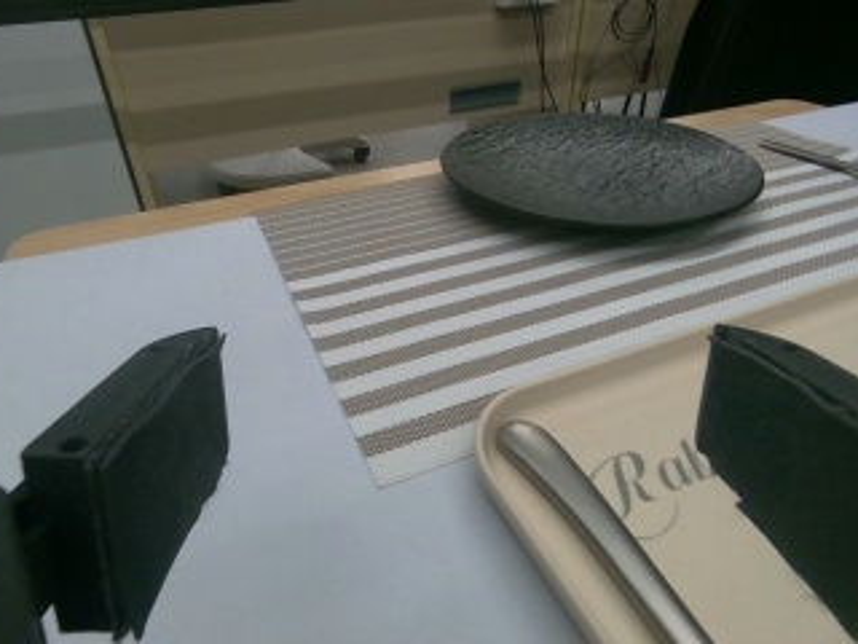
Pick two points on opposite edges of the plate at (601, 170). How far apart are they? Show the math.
Physical span ≈ 19.9 cm
Edge pixels: (444, 153), (761, 188)
Span in the image = √((761 - 444)² + (188 - 153)²) = 319 px
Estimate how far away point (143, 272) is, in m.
0.333
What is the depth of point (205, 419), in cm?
8.8
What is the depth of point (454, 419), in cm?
22.7
